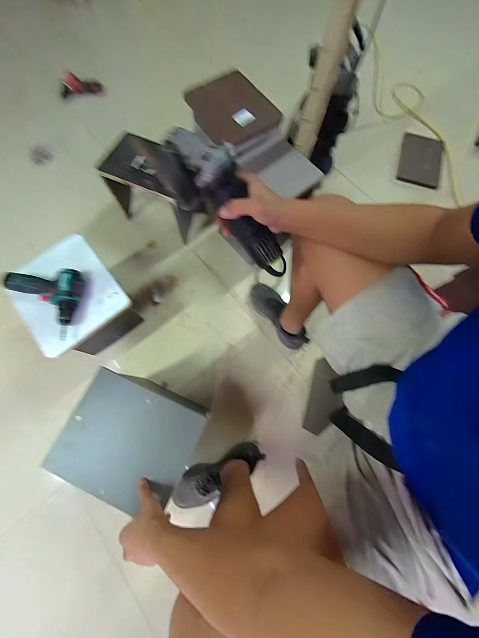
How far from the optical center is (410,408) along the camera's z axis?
1.115 feet

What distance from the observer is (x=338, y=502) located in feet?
1.214

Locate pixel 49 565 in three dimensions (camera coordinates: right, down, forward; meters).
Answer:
(-0.562, 0.725, 0.734)

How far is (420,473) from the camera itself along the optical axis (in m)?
0.304

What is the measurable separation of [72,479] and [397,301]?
28.68 inches

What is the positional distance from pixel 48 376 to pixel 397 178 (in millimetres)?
1700

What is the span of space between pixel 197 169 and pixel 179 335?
0.678 metres

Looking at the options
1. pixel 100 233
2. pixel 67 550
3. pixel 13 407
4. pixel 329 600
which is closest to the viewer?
pixel 329 600

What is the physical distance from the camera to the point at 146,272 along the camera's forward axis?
0.978 meters

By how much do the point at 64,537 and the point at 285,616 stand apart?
36.08 inches

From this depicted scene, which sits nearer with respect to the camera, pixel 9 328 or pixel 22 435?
pixel 22 435

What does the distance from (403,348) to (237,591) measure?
414 millimetres

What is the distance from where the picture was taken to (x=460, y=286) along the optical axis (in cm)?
78.4

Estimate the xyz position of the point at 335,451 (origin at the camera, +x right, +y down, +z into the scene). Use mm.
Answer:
(181, 251, 479)

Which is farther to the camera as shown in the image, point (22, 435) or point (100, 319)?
point (22, 435)

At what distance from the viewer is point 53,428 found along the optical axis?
813 millimetres

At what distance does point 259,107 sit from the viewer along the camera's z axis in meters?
0.852

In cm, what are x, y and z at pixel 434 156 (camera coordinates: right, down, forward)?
(93.8, -79.0, 119.6)

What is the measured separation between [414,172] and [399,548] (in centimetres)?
145.4

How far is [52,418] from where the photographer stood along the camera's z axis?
2.696ft

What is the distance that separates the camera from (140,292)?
37.49 inches

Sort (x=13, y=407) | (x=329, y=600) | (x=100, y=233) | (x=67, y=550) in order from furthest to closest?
1. (x=100, y=233)
2. (x=13, y=407)
3. (x=67, y=550)
4. (x=329, y=600)

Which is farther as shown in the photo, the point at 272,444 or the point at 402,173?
the point at 402,173
